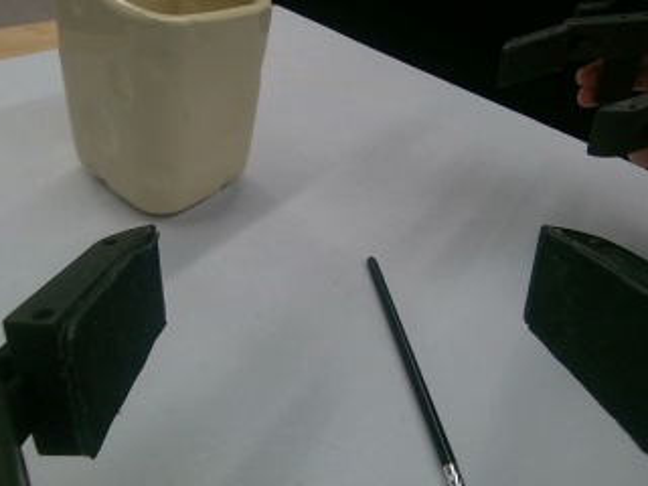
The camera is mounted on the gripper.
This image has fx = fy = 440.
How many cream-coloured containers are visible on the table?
There is one cream-coloured container on the table.

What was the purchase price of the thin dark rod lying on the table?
The photo cannot show this.

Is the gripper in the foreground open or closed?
It is open.

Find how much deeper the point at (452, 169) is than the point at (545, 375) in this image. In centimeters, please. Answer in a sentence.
The depth gap between the point at (545, 375) and the farther point at (452, 169) is 12.7 centimeters.

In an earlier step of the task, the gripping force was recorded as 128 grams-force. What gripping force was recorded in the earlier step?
128 grams-force.

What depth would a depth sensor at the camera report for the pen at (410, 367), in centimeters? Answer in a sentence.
The pen at (410, 367) lies at roughly 20.9 centimeters from the camera.

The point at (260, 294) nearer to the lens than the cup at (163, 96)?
No

